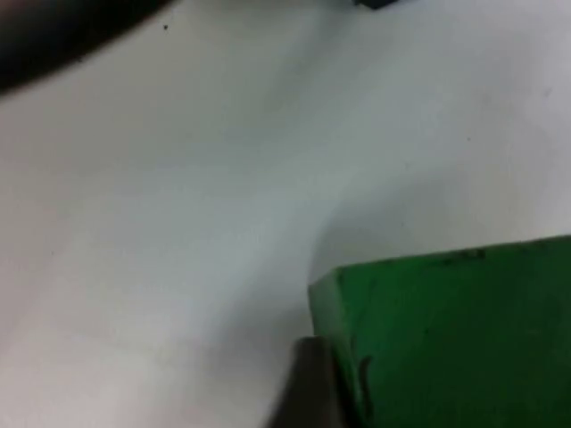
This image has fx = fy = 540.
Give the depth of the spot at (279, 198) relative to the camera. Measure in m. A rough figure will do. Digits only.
0.15
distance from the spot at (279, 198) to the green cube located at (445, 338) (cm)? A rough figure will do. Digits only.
7
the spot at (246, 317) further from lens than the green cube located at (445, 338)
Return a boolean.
True
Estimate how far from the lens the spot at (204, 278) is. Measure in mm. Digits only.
147
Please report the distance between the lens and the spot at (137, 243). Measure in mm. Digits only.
147
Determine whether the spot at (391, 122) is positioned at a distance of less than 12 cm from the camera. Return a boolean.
False
